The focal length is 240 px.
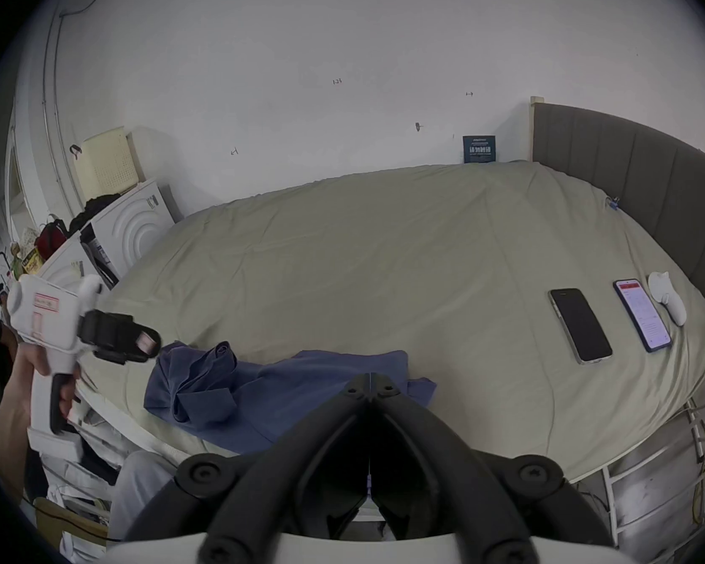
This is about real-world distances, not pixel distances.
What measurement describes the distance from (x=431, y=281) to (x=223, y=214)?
3.391 feet

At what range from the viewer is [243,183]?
123.5 cm

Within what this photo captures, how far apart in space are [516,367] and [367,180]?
2.890 feet

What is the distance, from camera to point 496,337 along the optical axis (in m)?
0.289

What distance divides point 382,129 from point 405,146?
0.141 metres

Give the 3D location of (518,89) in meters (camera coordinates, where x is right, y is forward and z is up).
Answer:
(0.789, 0.715, 0.939)

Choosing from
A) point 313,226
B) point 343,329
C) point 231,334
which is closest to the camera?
point 343,329

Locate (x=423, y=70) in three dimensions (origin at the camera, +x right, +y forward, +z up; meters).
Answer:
(0.302, 0.774, 0.962)

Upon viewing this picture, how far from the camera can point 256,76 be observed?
2.772ft

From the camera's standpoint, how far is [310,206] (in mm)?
807

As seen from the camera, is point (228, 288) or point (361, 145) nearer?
point (228, 288)

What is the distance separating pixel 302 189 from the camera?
102.3cm

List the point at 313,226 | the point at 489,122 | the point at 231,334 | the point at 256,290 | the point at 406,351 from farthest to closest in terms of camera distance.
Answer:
the point at 489,122 > the point at 313,226 > the point at 256,290 > the point at 231,334 > the point at 406,351

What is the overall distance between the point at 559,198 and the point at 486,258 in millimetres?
416

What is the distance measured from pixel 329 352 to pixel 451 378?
0.553 feet

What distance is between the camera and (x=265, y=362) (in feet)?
1.129

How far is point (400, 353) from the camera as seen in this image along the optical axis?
300mm

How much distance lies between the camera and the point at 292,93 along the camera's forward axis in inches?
35.57

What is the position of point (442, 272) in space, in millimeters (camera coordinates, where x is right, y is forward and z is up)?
(160, 408, 16)

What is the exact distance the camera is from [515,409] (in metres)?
0.211

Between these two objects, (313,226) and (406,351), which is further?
(313,226)

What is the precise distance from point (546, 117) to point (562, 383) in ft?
3.584

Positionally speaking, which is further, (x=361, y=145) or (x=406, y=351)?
(x=361, y=145)
